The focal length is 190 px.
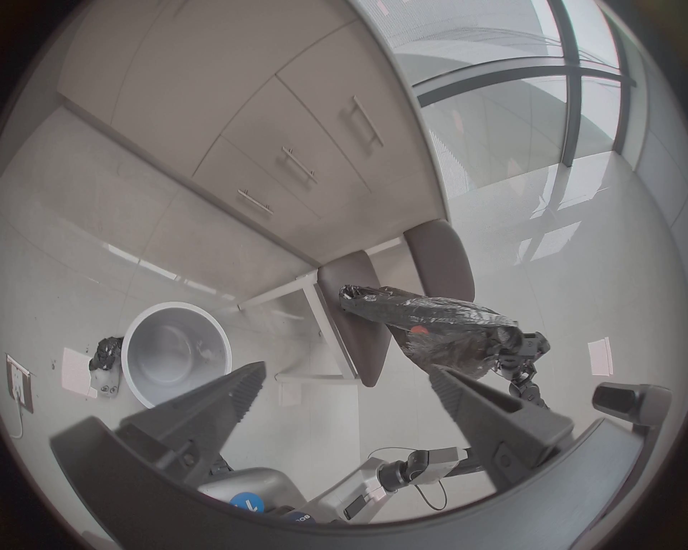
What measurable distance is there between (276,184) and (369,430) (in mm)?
1417

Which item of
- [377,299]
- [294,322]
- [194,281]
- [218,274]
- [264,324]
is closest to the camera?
[377,299]

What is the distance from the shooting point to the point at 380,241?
85.0 cm

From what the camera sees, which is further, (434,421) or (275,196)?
(434,421)

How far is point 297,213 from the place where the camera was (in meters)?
0.677

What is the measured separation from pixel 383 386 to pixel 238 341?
2.980 feet

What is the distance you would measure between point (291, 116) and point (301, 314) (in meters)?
0.833

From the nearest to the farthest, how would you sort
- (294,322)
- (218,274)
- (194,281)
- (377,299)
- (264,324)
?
1. (377,299)
2. (194,281)
3. (218,274)
4. (264,324)
5. (294,322)

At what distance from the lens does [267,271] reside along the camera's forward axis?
828 mm

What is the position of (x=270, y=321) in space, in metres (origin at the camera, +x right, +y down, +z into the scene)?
(-0.320, 0.201, 0.769)

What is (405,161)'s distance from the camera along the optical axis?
482 millimetres

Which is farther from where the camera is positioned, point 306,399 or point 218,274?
point 306,399

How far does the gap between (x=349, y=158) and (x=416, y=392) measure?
3.922 feet

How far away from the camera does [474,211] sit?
113.4 cm

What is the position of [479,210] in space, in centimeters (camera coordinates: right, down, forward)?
(98.3, -47.6, 111.4)

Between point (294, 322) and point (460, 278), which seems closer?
point (460, 278)

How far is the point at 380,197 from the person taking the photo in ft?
2.020

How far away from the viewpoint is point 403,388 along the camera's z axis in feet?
3.247

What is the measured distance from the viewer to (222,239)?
661 mm

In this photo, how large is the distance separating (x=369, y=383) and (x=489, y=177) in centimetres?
151.2

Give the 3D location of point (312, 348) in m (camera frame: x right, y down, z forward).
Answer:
(-0.166, 0.380, 0.931)

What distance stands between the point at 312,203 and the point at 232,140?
332 millimetres

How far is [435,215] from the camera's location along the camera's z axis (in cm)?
69.0
